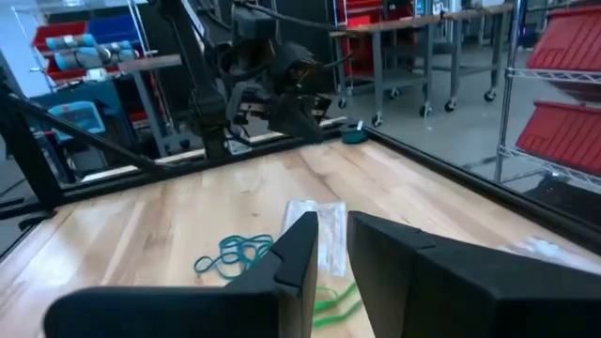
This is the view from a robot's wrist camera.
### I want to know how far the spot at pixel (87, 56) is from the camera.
Somewhere near 2.371 metres.

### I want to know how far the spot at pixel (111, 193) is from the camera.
Somewhere near 0.670 metres.

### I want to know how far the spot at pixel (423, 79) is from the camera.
Somewhere near 3.124 metres.

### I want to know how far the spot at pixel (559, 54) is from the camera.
Somewhere near 1.053 metres.

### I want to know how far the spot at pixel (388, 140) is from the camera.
Somewhere near 0.674 metres.

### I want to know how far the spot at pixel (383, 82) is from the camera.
Somewhere near 3.258 metres.

